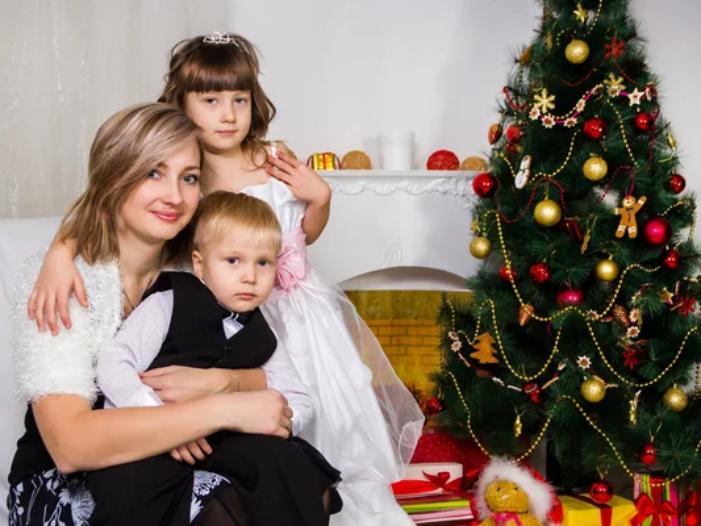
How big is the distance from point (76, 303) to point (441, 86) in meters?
2.75

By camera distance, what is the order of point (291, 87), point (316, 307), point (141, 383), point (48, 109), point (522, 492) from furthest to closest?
point (291, 87) → point (48, 109) → point (522, 492) → point (316, 307) → point (141, 383)

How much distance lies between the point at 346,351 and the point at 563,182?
1032 mm

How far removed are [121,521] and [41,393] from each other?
0.89 feet

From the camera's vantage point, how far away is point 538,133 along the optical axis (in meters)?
2.73

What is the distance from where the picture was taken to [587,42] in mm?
2674

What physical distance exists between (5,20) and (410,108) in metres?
1.81

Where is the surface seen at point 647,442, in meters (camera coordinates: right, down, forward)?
(0.96, 0.58, 2.67)

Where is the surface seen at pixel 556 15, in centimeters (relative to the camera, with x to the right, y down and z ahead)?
(69, -83, 277)

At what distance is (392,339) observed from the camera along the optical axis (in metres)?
4.06

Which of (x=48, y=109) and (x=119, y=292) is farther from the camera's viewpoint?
(x=48, y=109)

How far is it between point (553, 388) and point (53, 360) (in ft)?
5.65

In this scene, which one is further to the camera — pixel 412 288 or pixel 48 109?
pixel 412 288

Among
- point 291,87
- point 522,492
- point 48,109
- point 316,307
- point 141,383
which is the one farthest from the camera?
point 291,87

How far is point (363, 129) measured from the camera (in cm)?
398

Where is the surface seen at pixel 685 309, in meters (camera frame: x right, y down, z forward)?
(1.08, 0.15, 2.66)

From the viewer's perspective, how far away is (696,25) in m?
3.78

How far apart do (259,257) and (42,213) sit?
1.83m

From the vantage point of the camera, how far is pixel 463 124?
3.98 m

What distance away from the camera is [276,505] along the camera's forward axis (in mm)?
1462

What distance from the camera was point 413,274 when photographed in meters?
4.05

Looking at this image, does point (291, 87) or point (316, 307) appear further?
point (291, 87)

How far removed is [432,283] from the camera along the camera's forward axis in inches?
160
